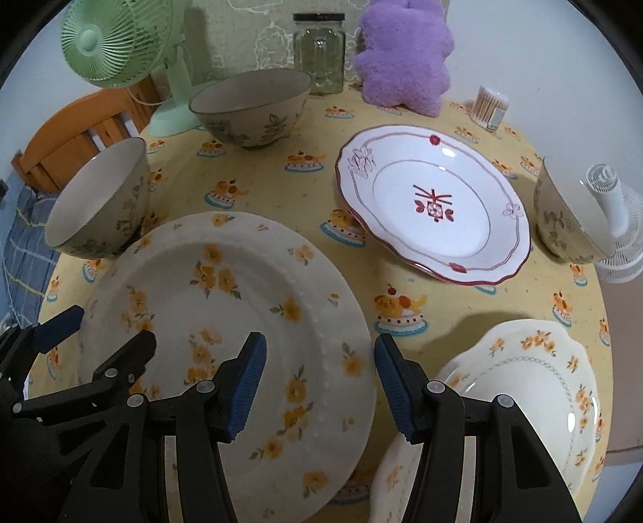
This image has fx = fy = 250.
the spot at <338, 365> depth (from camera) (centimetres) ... 11.3
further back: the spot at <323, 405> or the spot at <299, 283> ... spot at <299, 283>
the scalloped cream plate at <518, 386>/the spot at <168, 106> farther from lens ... spot at <168, 106>
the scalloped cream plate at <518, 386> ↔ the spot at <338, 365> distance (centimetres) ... 13.4
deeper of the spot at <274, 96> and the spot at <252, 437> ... spot at <274, 96>
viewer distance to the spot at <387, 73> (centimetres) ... 23.7
